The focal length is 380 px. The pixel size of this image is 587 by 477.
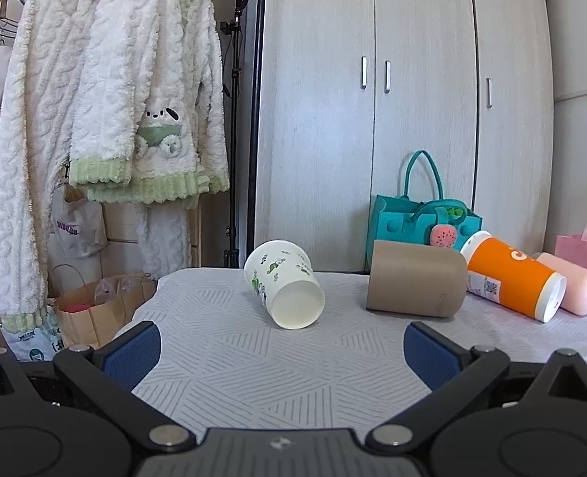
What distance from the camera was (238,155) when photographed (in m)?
1.285

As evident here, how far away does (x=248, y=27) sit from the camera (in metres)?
1.070

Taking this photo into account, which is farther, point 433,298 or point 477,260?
point 477,260

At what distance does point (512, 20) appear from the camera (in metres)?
0.989

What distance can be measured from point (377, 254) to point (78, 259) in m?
1.183

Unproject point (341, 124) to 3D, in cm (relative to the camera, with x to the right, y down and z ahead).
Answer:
(13.9, -32.3, 104.5)

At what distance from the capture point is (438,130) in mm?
1061

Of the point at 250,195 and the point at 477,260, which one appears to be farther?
the point at 250,195

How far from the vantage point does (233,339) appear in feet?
1.049

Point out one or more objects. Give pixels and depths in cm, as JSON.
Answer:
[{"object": "tan cup", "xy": [416, 286], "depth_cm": 37.0}, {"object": "table", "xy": [274, 380], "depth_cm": 26.1}, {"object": "pink cup", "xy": [572, 283], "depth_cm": 38.4}, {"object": "orange cup", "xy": [513, 283], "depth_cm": 38.9}]

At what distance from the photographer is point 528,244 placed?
3.823 feet

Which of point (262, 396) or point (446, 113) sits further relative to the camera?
point (446, 113)

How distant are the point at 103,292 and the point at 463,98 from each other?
1.228 metres

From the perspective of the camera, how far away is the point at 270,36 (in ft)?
3.198

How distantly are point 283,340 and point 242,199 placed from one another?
944 millimetres

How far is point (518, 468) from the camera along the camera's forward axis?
46 millimetres

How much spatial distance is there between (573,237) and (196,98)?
1.163 m

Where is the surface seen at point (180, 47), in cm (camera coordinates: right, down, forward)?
(-23.8, -40.7, 71.3)
